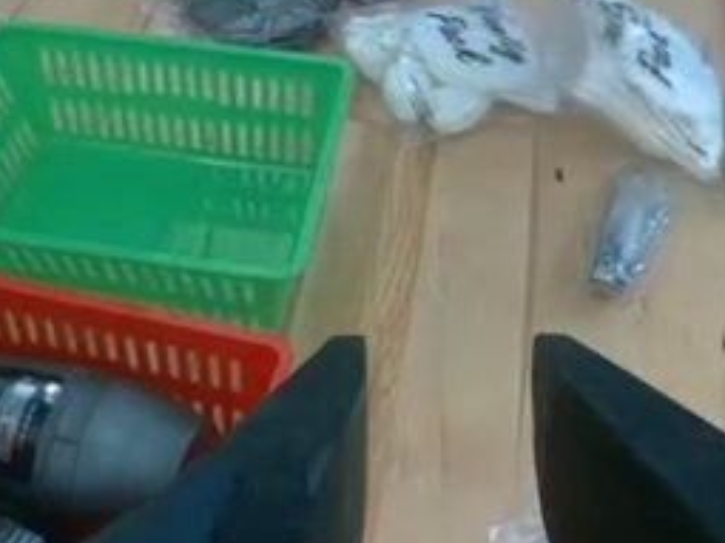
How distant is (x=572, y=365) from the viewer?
97mm

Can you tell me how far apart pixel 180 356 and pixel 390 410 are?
0.081 m

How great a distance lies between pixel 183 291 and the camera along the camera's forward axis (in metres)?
0.308

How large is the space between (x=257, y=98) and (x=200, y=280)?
0.358ft

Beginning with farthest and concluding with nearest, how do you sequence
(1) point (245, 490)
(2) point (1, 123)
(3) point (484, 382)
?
1. (2) point (1, 123)
2. (3) point (484, 382)
3. (1) point (245, 490)

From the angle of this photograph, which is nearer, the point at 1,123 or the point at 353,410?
the point at 353,410

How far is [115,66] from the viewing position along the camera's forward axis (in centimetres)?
38.2

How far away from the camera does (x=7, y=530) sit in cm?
26.9

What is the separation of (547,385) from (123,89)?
1.076 ft

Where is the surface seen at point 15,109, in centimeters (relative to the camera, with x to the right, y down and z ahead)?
(-14.7, -6.9, 38.8)

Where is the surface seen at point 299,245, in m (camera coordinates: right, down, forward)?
(-0.021, -0.009, 0.305)

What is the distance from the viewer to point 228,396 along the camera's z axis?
11.79 inches

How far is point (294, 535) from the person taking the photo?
0.062 m

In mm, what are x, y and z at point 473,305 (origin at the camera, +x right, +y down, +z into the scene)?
(43, 13, 362)

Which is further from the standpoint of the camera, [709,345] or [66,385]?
[709,345]

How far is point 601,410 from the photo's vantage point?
0.084 metres

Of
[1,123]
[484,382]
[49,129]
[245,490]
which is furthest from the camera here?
[49,129]

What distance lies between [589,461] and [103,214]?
330mm

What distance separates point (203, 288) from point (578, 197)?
17.8 cm

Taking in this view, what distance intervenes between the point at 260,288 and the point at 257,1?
8.78 inches

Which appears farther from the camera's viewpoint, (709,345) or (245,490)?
(709,345)

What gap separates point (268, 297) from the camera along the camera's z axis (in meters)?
0.303

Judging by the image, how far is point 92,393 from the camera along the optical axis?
0.938 feet
